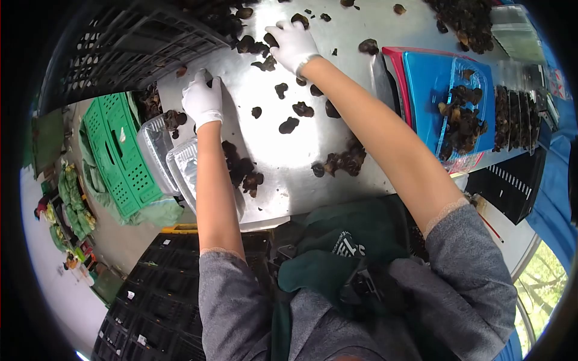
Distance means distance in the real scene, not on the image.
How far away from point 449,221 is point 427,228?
0.105 feet

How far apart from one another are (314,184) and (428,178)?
28.6 cm

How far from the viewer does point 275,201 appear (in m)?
0.470

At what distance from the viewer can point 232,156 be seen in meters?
0.418

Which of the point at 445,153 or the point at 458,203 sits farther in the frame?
the point at 445,153

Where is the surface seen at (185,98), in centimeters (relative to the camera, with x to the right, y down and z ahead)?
(-23.9, -17.3, 29.3)

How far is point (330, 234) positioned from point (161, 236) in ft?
6.033

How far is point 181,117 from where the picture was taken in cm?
35.8

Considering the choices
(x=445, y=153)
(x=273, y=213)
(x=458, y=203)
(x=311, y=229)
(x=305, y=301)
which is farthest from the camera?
(x=273, y=213)

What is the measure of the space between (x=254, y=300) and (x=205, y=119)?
0.308 meters

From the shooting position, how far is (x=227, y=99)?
364mm

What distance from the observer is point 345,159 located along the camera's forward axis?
40.7 centimetres

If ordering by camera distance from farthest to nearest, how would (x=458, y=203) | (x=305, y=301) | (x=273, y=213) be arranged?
(x=273, y=213) → (x=305, y=301) → (x=458, y=203)

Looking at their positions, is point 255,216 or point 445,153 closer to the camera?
point 445,153

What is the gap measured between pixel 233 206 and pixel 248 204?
169mm

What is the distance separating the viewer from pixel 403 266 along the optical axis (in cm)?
20.8

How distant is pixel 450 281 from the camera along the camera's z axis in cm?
13.2

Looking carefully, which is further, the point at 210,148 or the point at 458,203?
the point at 210,148

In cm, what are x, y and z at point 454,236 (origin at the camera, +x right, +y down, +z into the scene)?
(16.0, 5.6, 13.9)

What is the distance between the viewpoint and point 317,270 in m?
0.217

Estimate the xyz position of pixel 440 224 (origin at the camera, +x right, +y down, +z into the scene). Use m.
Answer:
(0.153, 0.045, 0.158)

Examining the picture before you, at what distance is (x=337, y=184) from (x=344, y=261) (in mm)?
241

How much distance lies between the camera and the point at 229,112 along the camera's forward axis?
0.377 meters
